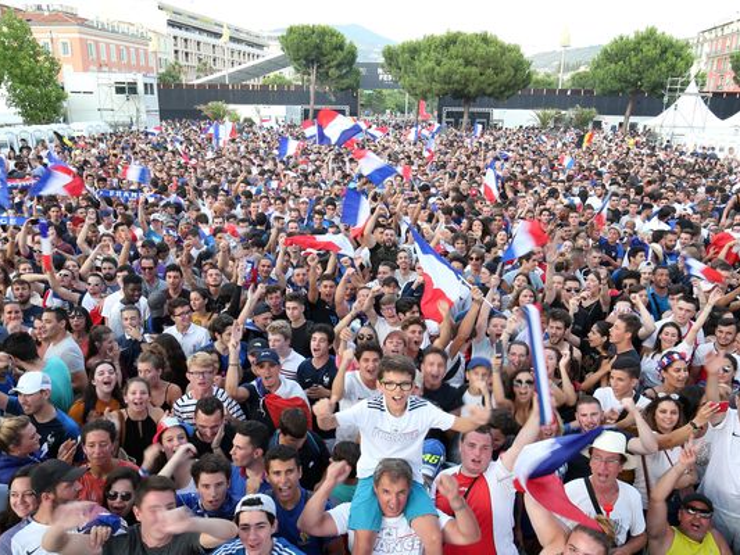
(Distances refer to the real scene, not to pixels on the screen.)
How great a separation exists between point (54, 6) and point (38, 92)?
54.2 meters

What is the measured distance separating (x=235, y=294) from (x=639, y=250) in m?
5.07

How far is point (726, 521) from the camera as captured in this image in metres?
3.74

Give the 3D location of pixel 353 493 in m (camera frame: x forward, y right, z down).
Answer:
(3.57, -0.10, 1.23)

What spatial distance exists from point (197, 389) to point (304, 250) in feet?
13.1

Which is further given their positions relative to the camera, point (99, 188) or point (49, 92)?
point (49, 92)

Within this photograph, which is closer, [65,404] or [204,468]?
[204,468]

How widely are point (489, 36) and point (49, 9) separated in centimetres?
5413

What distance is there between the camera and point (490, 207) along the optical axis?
11.4 meters

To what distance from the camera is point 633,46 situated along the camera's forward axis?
4854 cm

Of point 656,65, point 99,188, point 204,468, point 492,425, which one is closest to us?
point 204,468

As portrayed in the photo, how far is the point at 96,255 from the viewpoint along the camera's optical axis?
7778 mm

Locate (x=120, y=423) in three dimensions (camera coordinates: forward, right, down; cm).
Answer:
(402, -161, 94)

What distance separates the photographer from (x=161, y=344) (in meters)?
5.10

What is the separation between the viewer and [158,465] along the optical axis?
3646mm

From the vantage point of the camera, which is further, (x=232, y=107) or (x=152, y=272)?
(x=232, y=107)

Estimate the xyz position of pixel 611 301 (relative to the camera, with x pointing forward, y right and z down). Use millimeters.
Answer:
(6888, 2653, 267)

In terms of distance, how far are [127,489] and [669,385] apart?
150 inches

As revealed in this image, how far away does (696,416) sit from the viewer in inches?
152

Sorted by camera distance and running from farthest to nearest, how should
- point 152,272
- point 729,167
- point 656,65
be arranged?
point 656,65 → point 729,167 → point 152,272

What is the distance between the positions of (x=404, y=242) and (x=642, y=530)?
6.57 m

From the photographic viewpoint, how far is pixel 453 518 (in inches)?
120

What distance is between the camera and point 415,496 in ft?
9.84
